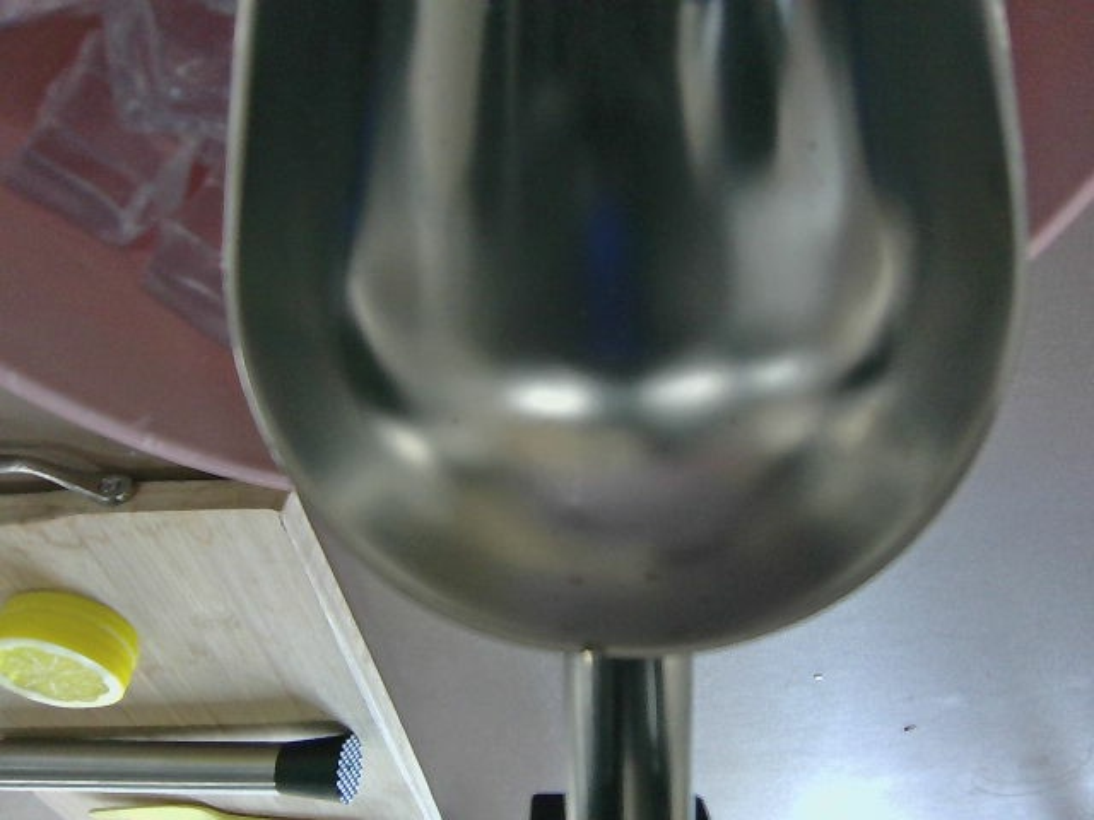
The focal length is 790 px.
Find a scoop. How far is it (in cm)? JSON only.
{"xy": [624, 294], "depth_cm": 9.0}
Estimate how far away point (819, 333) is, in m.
0.09
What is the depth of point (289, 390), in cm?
9.5
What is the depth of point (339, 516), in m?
0.09
